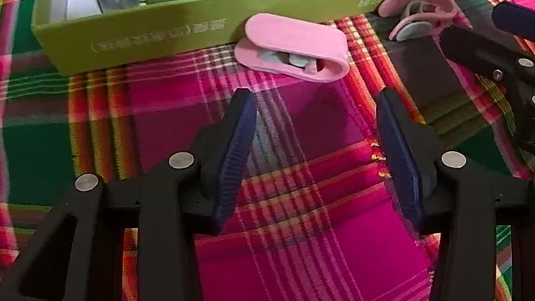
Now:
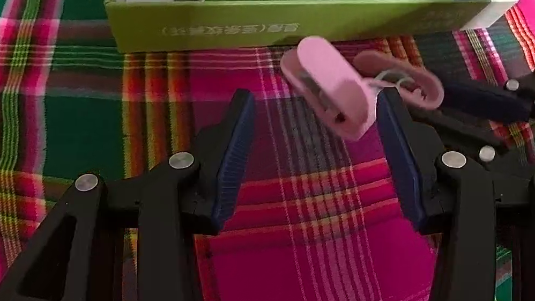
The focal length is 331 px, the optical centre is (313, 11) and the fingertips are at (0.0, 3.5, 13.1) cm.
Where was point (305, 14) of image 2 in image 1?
[231, 8]
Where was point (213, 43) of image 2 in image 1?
[147, 53]
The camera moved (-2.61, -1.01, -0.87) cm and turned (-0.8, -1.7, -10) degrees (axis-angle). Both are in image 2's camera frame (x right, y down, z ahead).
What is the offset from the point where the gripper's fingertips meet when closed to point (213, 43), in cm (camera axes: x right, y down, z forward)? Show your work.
In image 1: (147, 53)
Lens distortion: too large to triangulate
Estimated depth ≈ 13.9 cm
Right of the camera ≈ -4.4 cm
Down from the camera ≈ 1.4 cm
From the fingertips = (right, down, depth) - fingertips = (-4.4, 1.4, 13.9) - (0.0, 3.5, 13.1) = (-4.4, -2.1, 0.8) cm
Would closing now pinch that exact spot? maybe
